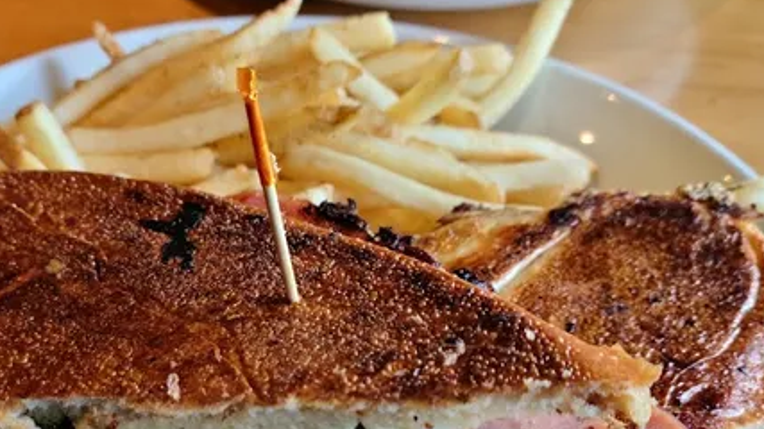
Input: I'd like the distance from the camera to the pile of french fries. I need it in inches. Roughly is fine.
Output: 16 inches
Input: How far is the french fry @ <219, 115> from where the picture was taken, in inches? Roughly is fine.
Output: 16 inches
